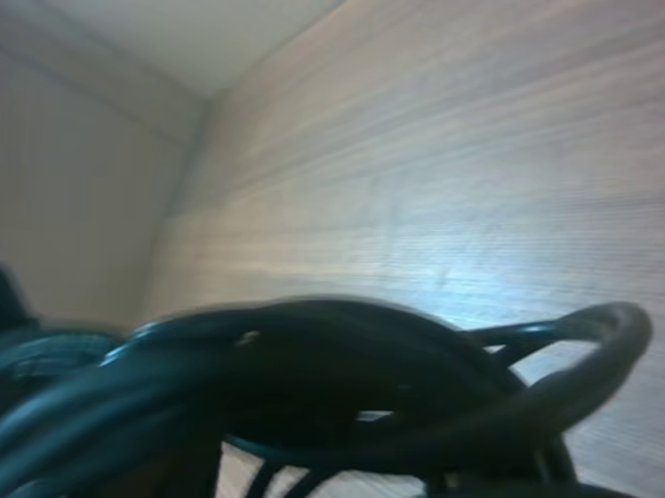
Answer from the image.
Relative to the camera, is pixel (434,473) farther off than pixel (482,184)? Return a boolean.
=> false
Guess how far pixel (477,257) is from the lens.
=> 295 mm
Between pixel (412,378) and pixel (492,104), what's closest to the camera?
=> pixel (412,378)
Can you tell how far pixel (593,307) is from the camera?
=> 226 mm
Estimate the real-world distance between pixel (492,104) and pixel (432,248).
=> 115 mm
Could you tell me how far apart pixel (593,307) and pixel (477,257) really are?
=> 81 mm
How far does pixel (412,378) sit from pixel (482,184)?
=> 260 mm
